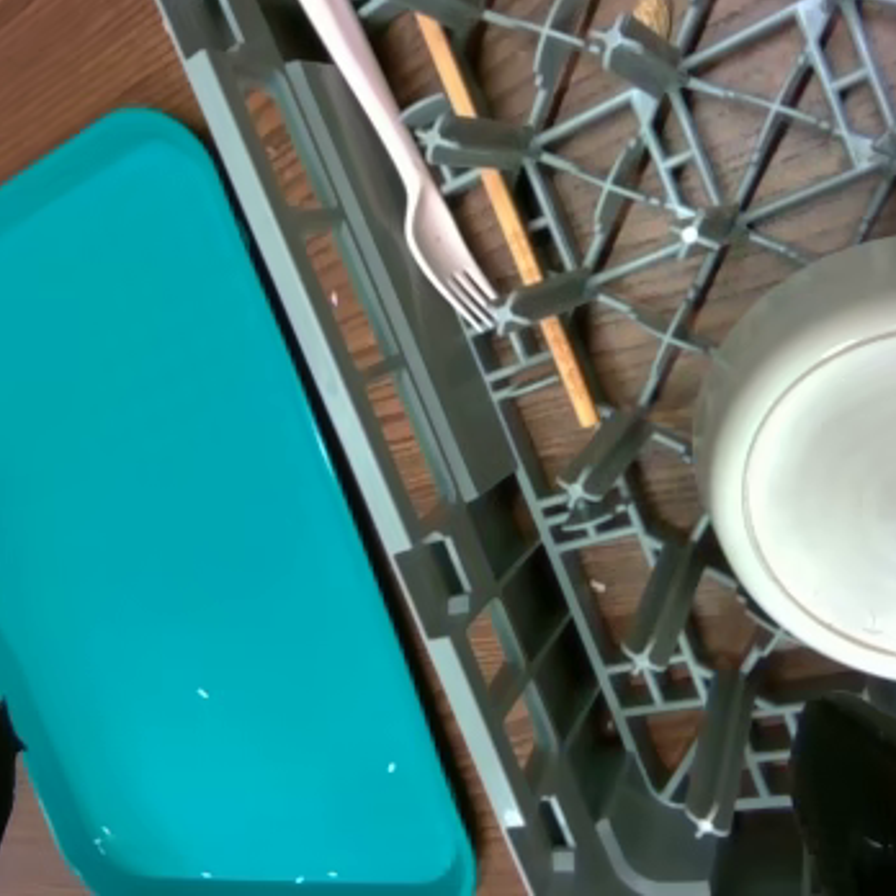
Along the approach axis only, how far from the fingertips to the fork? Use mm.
Counting only the direction the gripper points, the fork is ahead of the jaw tips by 231 mm.

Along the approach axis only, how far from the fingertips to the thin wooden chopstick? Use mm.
Counting only the direction the gripper points, the thin wooden chopstick is ahead of the jaw tips by 236 mm.

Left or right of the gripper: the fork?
Relative to my fingers, the fork is on my right.

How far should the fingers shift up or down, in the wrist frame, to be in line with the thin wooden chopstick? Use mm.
The gripper's vertical error to the thin wooden chopstick, expressed in its own frame, is 76 mm up.

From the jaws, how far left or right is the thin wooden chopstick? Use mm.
The side-to-side move that centers the gripper on the thin wooden chopstick is 10 mm to the right.

